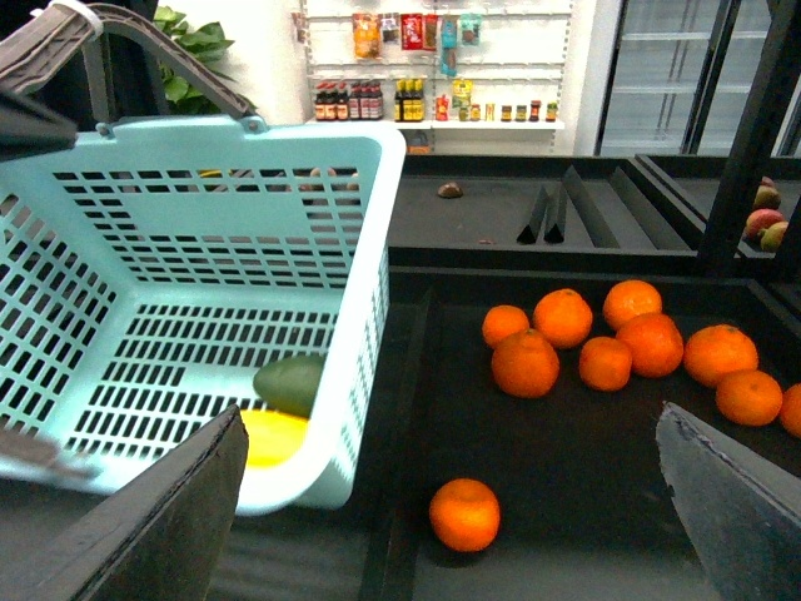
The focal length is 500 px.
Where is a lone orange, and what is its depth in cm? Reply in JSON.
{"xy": [464, 513], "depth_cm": 51.5}
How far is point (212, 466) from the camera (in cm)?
8.3
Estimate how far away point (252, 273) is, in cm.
51.8
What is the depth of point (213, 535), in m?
0.086
